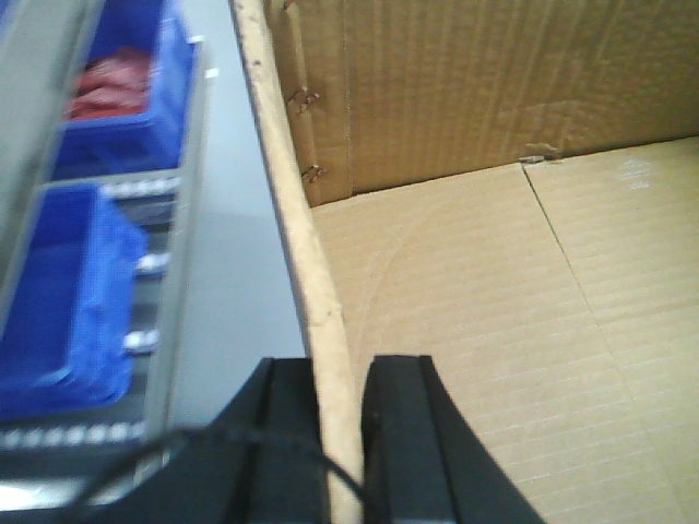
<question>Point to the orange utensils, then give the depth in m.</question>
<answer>No orange utensils in view, so I can't say.</answer>
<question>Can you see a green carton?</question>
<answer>no</answer>
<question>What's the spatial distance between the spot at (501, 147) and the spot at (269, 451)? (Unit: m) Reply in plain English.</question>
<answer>It comes to 0.289 m.</answer>
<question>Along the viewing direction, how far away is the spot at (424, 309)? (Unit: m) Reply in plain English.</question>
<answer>I'd estimate 0.303 m.</answer>
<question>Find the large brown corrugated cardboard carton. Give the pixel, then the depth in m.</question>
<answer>(459, 295), 0.306 m</answer>
